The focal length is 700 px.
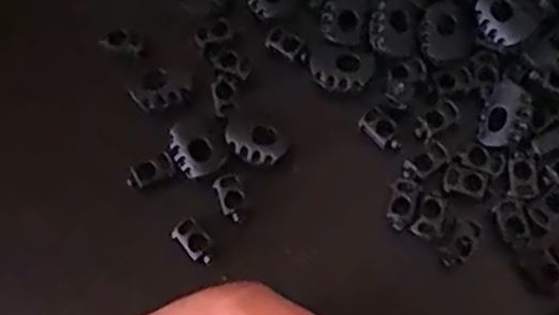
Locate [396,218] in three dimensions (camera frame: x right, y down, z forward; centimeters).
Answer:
(3.7, 1.9, 21.8)

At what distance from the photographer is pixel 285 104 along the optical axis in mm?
230

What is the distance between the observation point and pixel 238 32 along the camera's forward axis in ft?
0.782

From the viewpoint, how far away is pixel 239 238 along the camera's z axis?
0.222 metres

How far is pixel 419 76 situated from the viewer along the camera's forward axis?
23.0cm

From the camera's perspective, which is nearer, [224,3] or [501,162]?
[501,162]

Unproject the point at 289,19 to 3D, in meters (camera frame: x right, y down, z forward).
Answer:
(0.004, -0.047, 0.238)

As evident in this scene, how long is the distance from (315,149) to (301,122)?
0.010 meters

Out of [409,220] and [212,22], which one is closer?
[409,220]

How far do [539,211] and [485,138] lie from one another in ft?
0.092

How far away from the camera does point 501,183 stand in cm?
21.6

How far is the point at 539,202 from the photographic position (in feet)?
0.702

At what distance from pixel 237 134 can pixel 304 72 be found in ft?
0.103

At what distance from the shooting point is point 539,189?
0.706 feet

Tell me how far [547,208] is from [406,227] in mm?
44

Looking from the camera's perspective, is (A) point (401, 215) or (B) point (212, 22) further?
(B) point (212, 22)

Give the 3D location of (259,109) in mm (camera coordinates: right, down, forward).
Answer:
(-6, -16, 230)

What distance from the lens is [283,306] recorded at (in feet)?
0.508

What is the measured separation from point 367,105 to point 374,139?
0.45 inches

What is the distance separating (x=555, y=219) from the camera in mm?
213

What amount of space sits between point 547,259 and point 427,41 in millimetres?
80
